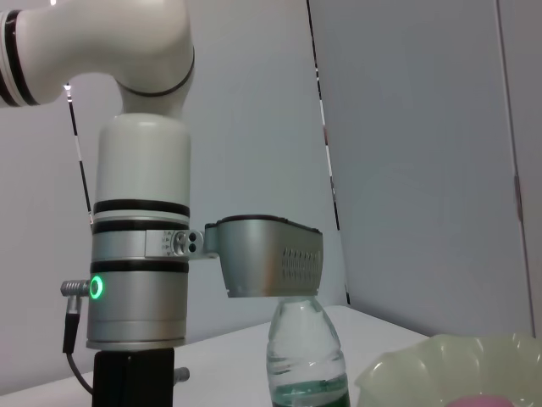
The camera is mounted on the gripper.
point x=45, y=151 distance to camera (cm):
73.6
point x=137, y=311 distance to camera (cm):
30.0
point x=456, y=203 distance to camera (cm):
62.3
